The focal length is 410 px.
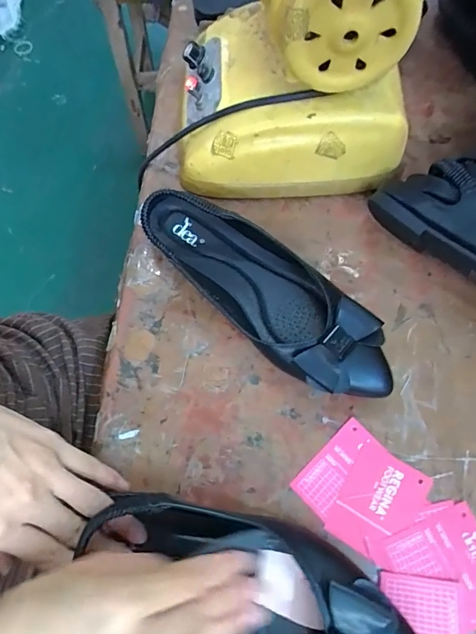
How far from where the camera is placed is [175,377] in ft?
1.141

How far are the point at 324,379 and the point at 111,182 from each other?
117.0cm

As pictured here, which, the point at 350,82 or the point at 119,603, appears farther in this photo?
the point at 350,82

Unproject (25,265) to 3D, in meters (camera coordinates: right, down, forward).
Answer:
(-0.606, -0.148, 1.171)

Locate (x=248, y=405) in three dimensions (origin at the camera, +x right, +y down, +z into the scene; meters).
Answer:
(0.009, 0.073, 0.338)

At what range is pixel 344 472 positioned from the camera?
31.6cm

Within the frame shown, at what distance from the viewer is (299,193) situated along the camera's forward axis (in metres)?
0.402

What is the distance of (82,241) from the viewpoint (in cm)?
120.1

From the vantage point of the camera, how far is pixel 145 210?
0.328m

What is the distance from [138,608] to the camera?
0.205 m

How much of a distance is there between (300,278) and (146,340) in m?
0.146

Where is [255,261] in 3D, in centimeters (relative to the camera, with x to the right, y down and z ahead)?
(1.6, -5.1, 37.6)

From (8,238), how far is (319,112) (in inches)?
44.26

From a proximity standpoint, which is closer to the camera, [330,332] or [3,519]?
[3,519]

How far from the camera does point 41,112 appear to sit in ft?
4.686

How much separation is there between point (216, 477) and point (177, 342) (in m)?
0.116

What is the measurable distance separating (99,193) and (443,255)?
1149mm

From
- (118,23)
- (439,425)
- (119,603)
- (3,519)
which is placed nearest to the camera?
(119,603)

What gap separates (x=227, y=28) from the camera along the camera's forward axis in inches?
15.69

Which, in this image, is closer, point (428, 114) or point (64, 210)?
point (428, 114)

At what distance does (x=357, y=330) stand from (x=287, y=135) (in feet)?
0.573

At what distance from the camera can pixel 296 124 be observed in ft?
1.127

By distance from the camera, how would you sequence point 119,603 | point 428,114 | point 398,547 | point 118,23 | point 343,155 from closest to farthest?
point 119,603 < point 398,547 < point 343,155 < point 428,114 < point 118,23
